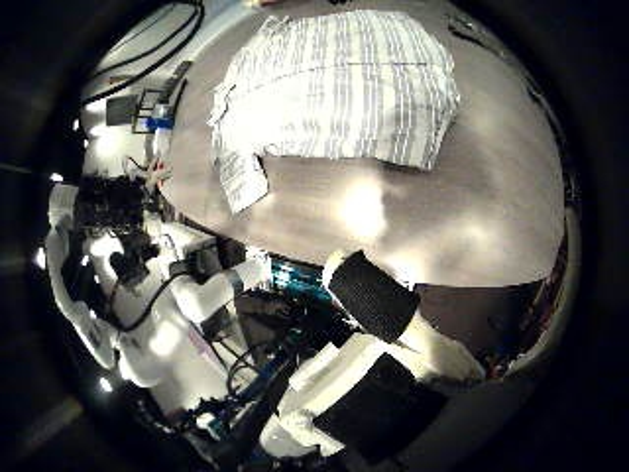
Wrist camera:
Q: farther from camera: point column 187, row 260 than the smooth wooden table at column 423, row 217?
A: yes
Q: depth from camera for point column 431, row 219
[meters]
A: 0.213 m
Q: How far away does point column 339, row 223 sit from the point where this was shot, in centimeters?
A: 29.5 cm
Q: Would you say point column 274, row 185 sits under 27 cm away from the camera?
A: no
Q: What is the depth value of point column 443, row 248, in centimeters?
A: 21.0 cm
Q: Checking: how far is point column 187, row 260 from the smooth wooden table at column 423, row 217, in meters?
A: 1.901 m
